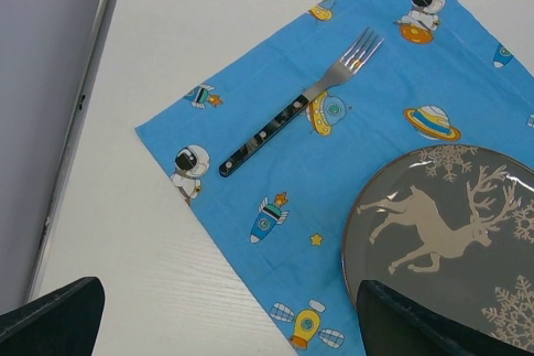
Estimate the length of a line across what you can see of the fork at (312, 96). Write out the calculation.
Actual size ≈ 22.1 cm
Endpoints: (226, 177), (378, 35)
Size in pixels = sqrt((378 - 226)^2 + (177 - 35)^2) = 208 px
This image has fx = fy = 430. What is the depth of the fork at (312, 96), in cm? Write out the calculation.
Depth = focal length * actual size / size in pixels = 430 * 22.1 / 208 = 45.7 cm
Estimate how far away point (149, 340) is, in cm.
40.4
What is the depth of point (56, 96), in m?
0.466
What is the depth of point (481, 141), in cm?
41.6
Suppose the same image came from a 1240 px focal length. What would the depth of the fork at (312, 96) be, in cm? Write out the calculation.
Depth = focal length * actual size / size in pixels = 1240 * 22.1 / 208 = 131.8 cm
